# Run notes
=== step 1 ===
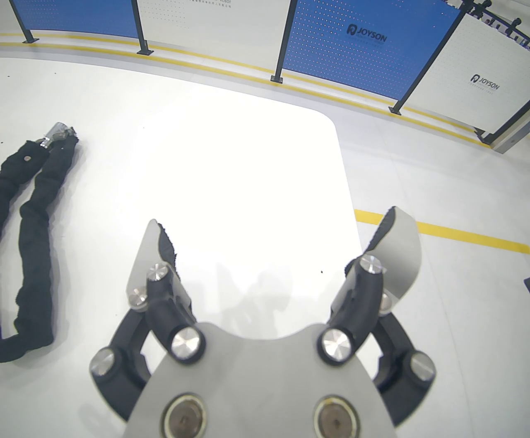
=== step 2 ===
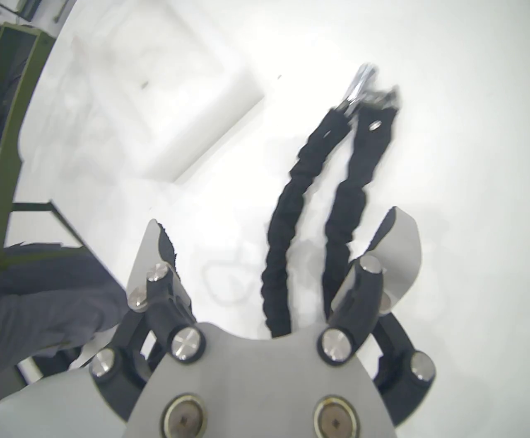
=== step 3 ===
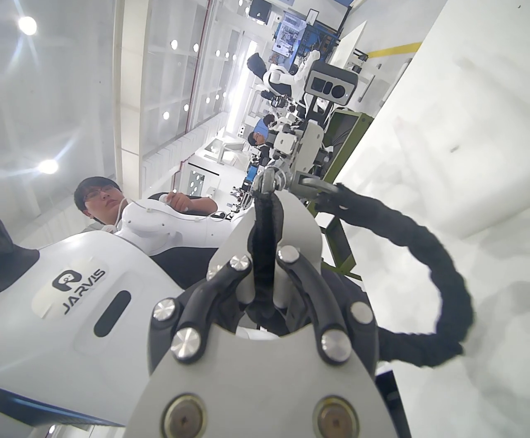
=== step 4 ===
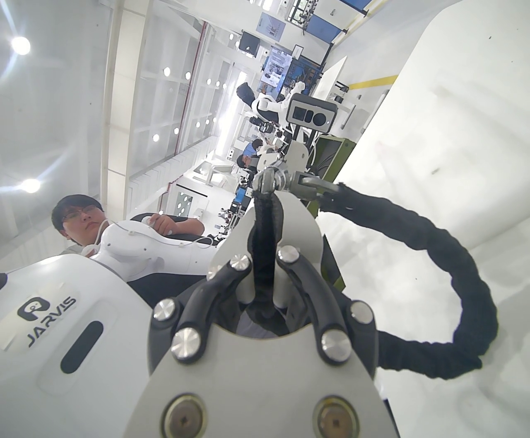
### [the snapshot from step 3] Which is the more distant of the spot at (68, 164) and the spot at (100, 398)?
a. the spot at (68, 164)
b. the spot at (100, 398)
a

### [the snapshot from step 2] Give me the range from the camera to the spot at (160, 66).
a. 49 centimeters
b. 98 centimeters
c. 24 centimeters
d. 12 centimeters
c

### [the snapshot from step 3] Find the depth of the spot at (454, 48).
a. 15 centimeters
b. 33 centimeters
b

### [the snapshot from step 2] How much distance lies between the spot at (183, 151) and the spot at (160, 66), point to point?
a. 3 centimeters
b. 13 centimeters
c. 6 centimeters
b

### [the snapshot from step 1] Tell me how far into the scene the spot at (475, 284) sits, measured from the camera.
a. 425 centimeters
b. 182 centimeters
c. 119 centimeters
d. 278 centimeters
c

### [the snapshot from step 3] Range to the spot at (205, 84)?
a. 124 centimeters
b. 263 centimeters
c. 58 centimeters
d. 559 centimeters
d

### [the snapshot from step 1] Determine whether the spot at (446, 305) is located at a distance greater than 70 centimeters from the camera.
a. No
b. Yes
b

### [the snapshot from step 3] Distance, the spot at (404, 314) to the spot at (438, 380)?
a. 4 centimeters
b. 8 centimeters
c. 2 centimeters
b

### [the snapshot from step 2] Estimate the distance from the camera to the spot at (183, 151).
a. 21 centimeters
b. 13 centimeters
a

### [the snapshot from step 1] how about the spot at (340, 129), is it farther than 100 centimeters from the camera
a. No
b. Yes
b

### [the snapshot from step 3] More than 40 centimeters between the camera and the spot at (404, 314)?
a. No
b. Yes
a

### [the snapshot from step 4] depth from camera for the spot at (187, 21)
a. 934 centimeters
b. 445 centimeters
b

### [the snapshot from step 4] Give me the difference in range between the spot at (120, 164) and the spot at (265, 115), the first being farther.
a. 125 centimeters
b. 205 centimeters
b

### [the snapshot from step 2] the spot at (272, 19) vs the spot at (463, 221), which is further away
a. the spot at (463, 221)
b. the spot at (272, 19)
b

